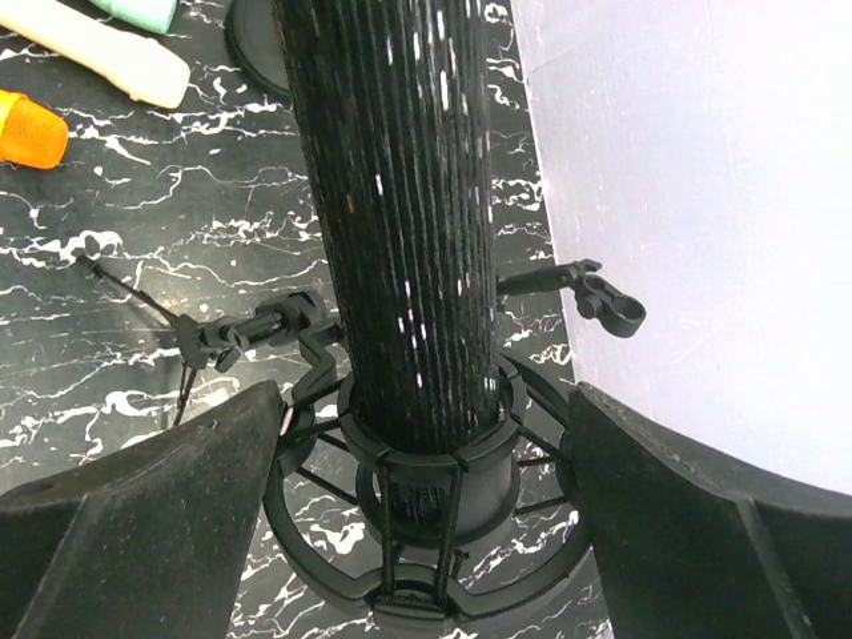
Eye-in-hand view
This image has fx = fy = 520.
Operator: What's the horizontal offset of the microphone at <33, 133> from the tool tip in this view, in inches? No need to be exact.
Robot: left 11 in
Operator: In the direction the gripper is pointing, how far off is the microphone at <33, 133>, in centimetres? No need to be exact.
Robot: 26 cm
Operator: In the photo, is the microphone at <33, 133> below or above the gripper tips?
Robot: above
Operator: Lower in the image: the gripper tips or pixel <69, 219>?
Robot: the gripper tips
